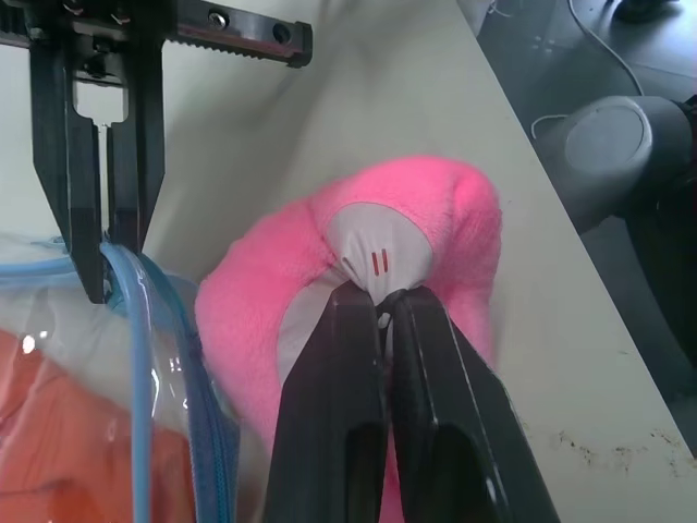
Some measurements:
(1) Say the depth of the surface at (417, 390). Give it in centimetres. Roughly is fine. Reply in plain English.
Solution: In this image, the depth of the surface at (417, 390) is roughly 6 centimetres.
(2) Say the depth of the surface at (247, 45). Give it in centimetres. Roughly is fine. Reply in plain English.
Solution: In this image, the depth of the surface at (247, 45) is roughly 15 centimetres.
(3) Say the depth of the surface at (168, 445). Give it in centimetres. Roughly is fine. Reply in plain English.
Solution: In this image, the depth of the surface at (168, 445) is roughly 14 centimetres.
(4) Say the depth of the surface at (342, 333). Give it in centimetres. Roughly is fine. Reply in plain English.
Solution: In this image, the depth of the surface at (342, 333) is roughly 7 centimetres.
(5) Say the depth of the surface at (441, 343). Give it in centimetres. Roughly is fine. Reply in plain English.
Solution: In this image, the depth of the surface at (441, 343) is roughly 7 centimetres.
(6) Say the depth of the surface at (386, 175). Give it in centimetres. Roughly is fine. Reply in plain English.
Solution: In this image, the depth of the surface at (386, 175) is roughly 10 centimetres.
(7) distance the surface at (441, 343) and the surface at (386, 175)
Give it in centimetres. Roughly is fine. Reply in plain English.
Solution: The real-world distance between the surface at (441, 343) and the surface at (386, 175) is approximately 5 centimetres.
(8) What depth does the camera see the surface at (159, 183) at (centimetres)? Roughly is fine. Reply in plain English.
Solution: The surface at (159, 183) sits 14 centimetres from the camera.
